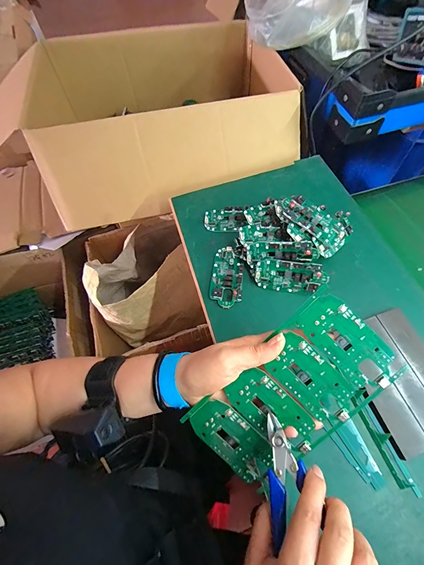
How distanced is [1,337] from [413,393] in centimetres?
95.5

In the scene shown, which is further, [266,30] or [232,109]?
[266,30]

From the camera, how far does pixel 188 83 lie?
77.7cm

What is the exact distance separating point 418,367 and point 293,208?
256 millimetres

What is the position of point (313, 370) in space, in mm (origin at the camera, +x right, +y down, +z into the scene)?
(95, 82, 256)

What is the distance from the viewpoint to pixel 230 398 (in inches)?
10.57

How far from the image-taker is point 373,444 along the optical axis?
0.990 feet

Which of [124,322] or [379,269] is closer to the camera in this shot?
[379,269]

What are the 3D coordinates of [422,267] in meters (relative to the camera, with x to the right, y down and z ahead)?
(0.322, -0.023, 0.407)

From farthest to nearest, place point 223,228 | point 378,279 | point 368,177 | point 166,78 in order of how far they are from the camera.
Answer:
point 368,177, point 166,78, point 223,228, point 378,279

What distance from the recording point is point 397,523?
27.1 cm

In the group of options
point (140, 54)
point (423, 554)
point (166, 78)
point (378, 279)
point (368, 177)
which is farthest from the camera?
point (368, 177)

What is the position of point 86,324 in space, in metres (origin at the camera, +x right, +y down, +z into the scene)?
(-0.317, 0.105, 0.729)

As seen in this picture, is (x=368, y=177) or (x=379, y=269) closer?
(x=379, y=269)

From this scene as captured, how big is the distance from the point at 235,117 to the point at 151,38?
0.349 meters

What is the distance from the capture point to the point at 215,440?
0.910 ft

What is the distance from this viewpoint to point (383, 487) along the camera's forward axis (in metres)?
0.283

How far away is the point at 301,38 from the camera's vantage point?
21.44 inches

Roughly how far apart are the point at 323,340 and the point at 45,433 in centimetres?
31.9

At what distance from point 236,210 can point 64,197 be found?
32.0 cm

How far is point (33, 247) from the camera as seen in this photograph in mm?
760

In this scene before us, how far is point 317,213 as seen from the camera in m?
0.400

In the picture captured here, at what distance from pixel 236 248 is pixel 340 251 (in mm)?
163
